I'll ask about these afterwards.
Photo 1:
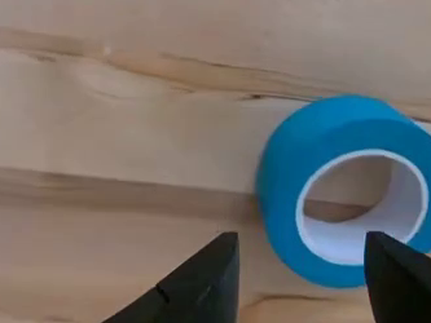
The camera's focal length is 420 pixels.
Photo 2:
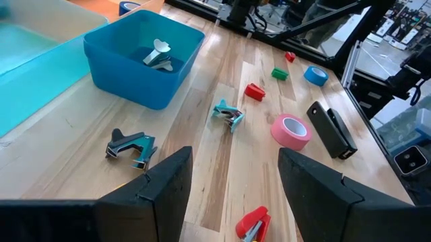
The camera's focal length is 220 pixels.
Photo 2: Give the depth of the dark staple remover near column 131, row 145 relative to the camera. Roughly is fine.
24 cm
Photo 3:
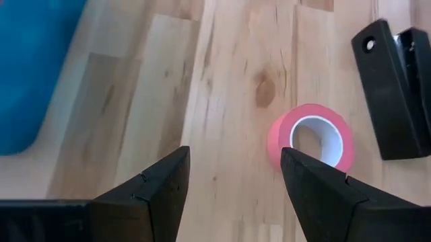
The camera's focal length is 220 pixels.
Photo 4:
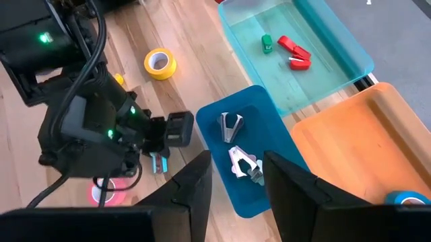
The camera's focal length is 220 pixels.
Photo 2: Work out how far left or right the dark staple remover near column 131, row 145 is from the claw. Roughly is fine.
left 10 cm
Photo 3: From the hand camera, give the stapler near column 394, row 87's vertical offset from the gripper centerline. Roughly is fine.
up 2 cm
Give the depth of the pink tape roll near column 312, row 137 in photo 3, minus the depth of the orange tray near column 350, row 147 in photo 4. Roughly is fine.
-20 cm
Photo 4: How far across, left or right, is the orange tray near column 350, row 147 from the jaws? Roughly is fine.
right 23 cm
